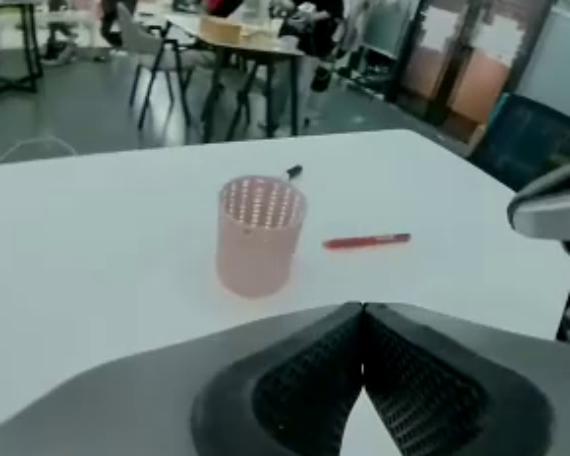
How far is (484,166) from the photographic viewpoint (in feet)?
3.276

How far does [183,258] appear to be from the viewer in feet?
1.145

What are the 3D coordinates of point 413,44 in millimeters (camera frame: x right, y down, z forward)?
(1688, -2491, 3281)

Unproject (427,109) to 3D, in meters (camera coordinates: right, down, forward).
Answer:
(1.876, -1.560, 3.440)

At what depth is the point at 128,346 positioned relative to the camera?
26.4cm

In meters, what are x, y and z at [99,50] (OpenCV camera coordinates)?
(-2.462, -2.048, 3.191)

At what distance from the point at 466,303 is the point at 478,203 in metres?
0.322

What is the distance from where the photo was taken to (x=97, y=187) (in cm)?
40.1

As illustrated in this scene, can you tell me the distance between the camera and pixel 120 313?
0.286 m

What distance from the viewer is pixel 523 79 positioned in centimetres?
237.4

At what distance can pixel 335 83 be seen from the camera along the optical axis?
13.586 feet

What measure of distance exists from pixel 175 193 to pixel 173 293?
16.5 centimetres

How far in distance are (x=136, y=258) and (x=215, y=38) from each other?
4.823ft

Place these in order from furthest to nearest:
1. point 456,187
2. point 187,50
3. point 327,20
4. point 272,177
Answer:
point 187,50
point 327,20
point 456,187
point 272,177

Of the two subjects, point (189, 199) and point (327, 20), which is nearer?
point (189, 199)

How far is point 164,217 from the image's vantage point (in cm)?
39.1

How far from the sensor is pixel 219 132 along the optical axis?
2200 millimetres

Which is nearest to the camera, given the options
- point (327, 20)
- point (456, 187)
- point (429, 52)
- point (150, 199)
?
point (150, 199)

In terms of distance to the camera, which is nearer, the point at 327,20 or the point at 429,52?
the point at 327,20

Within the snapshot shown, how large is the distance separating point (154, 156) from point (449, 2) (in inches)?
162.62

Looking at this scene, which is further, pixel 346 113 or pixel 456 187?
pixel 346 113

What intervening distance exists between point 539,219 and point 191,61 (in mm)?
2301

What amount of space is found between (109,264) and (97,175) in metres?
0.168
